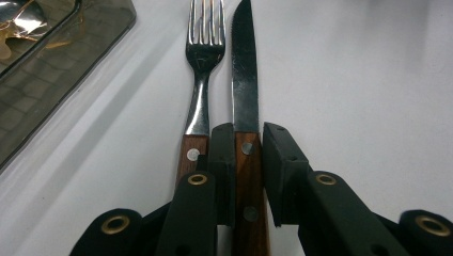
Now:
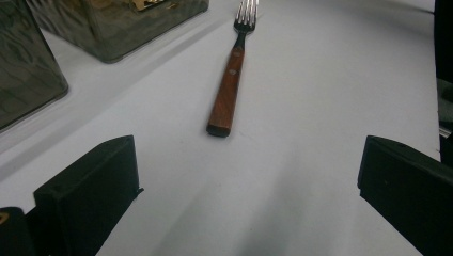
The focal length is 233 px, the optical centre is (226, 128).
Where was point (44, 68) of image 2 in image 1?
out of view
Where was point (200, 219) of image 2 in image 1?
out of view
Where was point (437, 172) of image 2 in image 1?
on the gripper
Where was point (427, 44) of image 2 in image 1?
out of view
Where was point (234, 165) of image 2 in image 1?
out of view
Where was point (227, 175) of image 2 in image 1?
out of view
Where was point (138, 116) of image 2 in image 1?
out of view
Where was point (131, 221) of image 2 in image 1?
out of view
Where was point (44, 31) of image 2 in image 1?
out of view
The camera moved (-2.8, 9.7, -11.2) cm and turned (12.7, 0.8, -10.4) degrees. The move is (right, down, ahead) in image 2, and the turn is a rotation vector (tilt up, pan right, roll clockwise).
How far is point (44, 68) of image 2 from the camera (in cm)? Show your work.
Same point in image 1: out of view, so can't triangulate
Estimated depth ≈ 14.9 cm
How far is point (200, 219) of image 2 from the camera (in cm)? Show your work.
Same point in image 1: out of view, so can't triangulate
Estimated depth ≈ 12.6 cm
